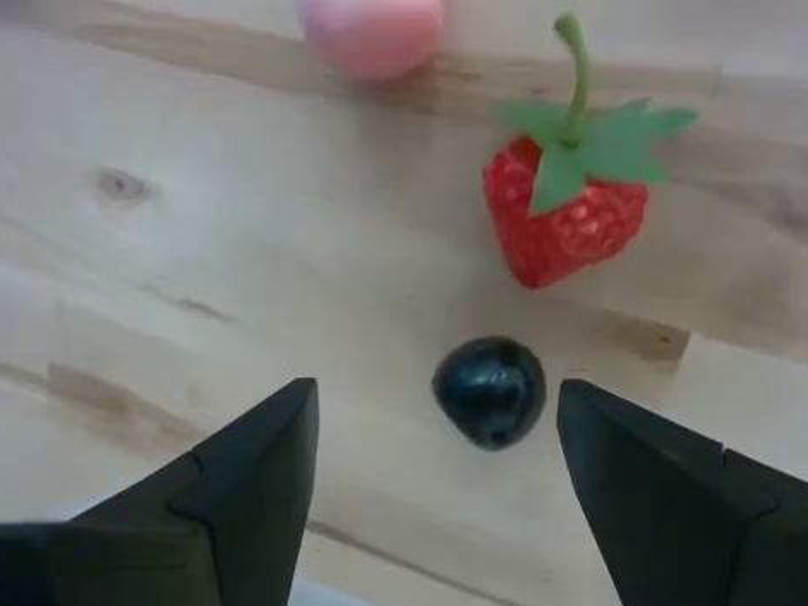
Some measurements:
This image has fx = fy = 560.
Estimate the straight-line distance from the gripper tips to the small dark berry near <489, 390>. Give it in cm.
Around 1.8 cm to the small dark berry near <489, 390>.
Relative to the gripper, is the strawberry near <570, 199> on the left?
no
